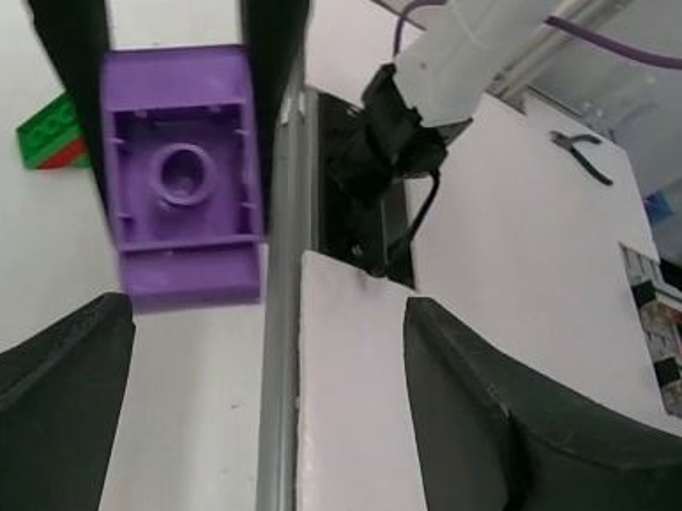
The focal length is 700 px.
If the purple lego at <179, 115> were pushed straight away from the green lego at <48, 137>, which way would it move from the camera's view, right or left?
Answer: Right
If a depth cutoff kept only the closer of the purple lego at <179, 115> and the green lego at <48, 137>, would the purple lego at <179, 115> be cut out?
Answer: No
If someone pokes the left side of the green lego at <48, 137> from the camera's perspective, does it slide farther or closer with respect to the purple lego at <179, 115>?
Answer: Closer
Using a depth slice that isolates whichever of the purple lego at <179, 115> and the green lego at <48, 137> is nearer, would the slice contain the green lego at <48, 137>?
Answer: No
